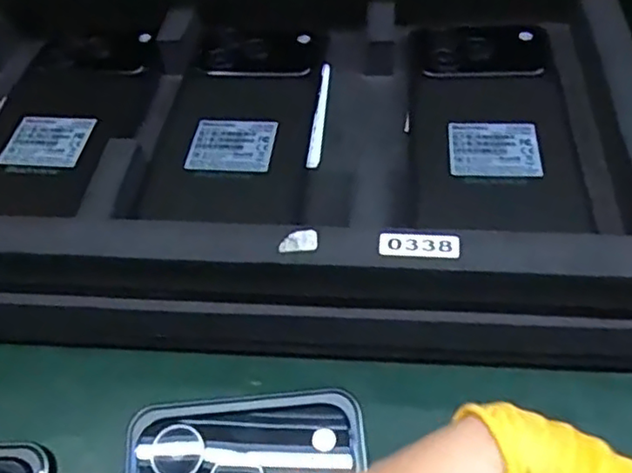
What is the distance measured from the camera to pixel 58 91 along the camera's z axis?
0.358 metres

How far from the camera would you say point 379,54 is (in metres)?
0.350

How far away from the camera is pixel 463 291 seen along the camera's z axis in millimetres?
276

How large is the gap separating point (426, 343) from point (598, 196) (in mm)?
101

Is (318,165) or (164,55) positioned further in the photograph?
(164,55)

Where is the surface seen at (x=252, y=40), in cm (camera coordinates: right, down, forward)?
(-3.7, -11.4, 37.7)

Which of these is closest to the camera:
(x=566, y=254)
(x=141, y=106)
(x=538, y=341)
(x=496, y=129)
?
(x=566, y=254)

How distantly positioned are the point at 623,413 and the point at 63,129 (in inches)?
11.90

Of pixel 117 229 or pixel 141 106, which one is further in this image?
pixel 141 106

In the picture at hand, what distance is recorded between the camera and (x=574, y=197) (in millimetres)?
281

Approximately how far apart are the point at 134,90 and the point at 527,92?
8.29 inches

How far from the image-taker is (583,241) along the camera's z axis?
0.815 ft

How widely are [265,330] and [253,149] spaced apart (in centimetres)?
8.9

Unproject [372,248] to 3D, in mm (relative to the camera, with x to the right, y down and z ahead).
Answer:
(22, 5, 253)

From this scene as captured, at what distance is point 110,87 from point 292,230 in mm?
165

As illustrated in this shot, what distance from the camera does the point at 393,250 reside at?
251 millimetres

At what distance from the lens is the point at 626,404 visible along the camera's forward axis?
0.953ft

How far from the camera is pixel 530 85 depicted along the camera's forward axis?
0.332m

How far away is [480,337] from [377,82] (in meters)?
0.153

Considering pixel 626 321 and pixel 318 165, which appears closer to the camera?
pixel 626 321

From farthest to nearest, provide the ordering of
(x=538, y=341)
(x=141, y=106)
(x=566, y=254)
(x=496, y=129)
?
(x=141, y=106) > (x=496, y=129) > (x=538, y=341) > (x=566, y=254)

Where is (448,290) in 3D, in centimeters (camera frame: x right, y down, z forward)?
(5.6, 2.3, 27.6)

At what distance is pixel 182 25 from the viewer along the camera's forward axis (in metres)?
0.375
